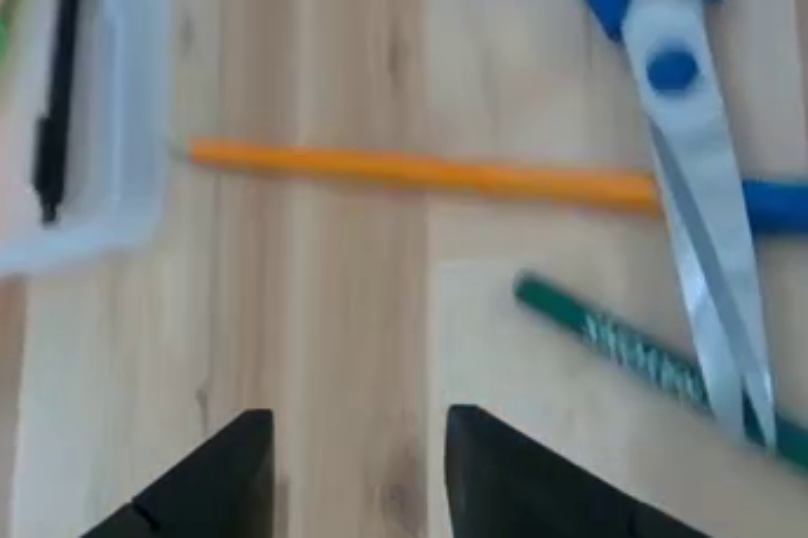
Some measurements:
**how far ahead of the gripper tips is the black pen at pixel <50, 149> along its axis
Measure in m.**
0.20

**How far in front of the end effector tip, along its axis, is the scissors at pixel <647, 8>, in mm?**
88

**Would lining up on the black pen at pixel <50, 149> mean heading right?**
no

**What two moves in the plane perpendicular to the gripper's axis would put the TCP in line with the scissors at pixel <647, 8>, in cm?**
7 right; 6 up

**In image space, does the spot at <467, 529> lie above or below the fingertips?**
below

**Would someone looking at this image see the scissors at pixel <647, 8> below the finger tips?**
no

